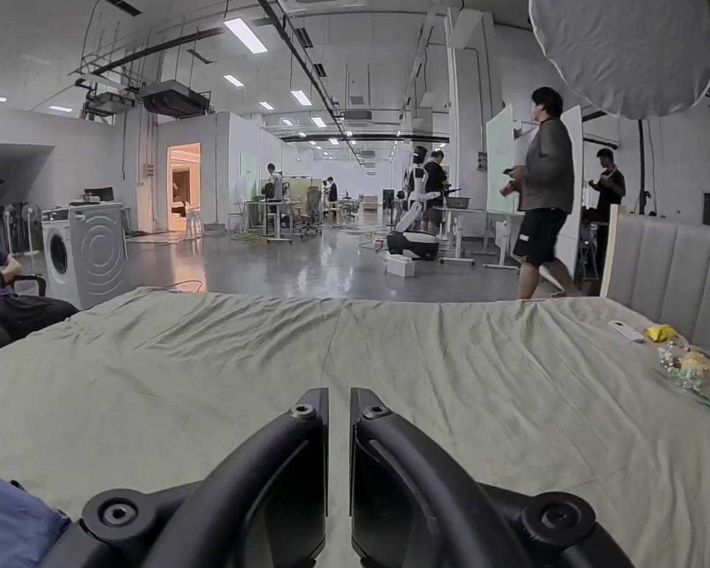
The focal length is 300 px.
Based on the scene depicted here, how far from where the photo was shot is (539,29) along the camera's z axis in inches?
30.62

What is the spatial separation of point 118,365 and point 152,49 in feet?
19.585

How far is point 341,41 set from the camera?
562.1cm

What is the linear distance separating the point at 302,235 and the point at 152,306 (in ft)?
17.217

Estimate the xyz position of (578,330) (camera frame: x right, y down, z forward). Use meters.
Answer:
(0.667, 0.151, 0.751)

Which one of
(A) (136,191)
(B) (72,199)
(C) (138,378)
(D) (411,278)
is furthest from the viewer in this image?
(A) (136,191)

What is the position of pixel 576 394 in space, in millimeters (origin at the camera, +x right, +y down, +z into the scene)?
(440, 228, 481)

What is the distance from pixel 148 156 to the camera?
590.2 centimetres

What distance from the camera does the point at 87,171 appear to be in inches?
189.57

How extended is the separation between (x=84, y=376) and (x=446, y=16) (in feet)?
24.181

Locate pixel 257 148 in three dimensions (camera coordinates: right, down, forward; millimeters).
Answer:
(-2551, -3559, 7205)

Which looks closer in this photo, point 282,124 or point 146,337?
point 146,337

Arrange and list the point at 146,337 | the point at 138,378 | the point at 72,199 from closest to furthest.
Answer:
the point at 138,378
the point at 146,337
the point at 72,199

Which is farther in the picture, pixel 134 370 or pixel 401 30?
pixel 401 30

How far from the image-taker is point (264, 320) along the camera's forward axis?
32.99 inches

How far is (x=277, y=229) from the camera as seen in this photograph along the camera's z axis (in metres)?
5.364

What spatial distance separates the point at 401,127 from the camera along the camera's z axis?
7.092m

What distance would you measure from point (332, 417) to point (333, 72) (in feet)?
27.713

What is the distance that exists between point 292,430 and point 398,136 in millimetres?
7775

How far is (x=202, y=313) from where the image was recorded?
0.857m

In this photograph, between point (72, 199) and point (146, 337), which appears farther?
point (72, 199)

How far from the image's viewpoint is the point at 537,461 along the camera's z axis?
1.138 ft

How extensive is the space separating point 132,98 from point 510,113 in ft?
26.159
